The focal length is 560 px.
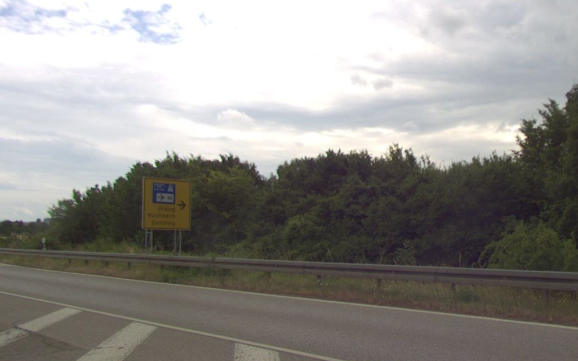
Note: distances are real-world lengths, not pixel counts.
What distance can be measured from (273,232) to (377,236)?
6.72 meters

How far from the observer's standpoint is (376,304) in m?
11.0

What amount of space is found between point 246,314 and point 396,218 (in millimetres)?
14293

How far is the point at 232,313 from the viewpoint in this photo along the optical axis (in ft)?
34.8

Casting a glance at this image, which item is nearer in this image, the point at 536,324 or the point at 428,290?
the point at 536,324

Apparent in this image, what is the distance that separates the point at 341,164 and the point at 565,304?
89.2 feet

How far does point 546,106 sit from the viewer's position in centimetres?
2482

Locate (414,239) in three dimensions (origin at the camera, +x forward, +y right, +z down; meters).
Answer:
(23.82, 5.44, 2.46)

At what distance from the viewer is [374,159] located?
3204 cm

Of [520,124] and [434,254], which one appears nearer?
[434,254]

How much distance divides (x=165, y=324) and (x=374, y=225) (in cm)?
1675

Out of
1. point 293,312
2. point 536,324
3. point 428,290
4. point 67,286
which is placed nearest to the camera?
point 536,324

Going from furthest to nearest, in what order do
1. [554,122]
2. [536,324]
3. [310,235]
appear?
1. [310,235]
2. [554,122]
3. [536,324]

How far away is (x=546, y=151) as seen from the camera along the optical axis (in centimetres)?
2336

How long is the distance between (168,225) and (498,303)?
16536 mm

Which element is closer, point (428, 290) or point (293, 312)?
point (293, 312)

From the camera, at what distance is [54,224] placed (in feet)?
155

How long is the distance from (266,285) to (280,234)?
1497cm

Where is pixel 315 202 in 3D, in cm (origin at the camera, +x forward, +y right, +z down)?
(2930, 141, 111)

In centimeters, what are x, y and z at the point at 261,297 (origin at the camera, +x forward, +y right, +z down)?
(1324, -64, 267)

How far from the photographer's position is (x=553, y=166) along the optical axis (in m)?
22.7

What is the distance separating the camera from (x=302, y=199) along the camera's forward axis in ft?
102

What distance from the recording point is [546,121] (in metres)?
24.7
